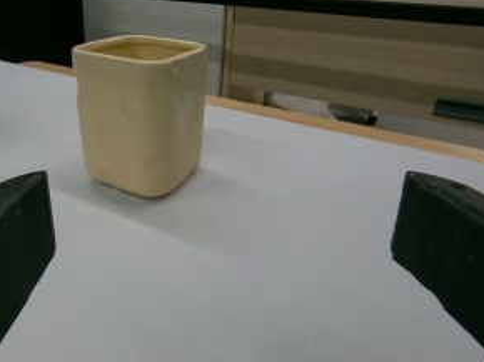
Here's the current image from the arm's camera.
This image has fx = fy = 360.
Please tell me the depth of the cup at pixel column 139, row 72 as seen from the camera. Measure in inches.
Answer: roughly 9.1 in
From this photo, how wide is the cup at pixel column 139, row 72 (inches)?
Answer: roughly 3.7 in
